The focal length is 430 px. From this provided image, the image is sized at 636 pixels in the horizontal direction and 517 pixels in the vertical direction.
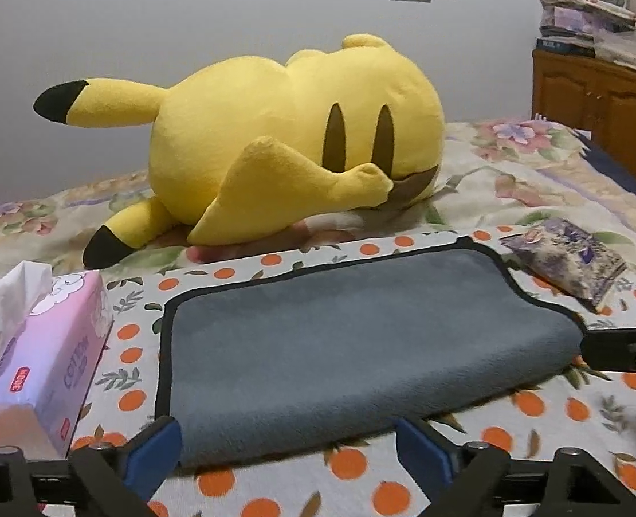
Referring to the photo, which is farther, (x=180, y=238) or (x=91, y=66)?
(x=91, y=66)

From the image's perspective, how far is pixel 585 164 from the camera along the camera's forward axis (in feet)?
2.518

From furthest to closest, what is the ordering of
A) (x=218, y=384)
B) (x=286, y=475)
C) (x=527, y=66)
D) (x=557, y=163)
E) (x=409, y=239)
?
(x=527, y=66) → (x=557, y=163) → (x=409, y=239) → (x=218, y=384) → (x=286, y=475)

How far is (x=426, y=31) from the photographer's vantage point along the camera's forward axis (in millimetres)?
1469

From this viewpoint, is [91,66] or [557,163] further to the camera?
[91,66]

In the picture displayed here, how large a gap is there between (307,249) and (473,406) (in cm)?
24.7

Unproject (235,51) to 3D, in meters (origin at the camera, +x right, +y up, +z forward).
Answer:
(-0.278, 0.747, 1.373)

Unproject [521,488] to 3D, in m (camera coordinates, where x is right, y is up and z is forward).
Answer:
(0.051, -0.053, 0.084)

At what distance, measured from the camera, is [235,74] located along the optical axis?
0.478 metres

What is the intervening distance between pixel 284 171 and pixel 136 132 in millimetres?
1241

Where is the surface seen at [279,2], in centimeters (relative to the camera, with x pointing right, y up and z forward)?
(-12.0, 92.1, 132.1)

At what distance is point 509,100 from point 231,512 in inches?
75.63

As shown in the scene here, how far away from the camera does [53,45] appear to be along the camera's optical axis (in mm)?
1171

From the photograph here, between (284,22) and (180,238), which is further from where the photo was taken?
(284,22)

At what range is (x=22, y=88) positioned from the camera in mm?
1202

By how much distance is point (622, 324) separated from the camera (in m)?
0.312

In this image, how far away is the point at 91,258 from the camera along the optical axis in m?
0.486

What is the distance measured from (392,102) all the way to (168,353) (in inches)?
14.98

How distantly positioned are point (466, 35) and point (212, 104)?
1476mm

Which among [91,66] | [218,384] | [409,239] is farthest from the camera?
[91,66]

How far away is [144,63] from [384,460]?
150.3 centimetres

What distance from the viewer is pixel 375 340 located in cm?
28.7

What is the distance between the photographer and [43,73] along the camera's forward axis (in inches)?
47.39
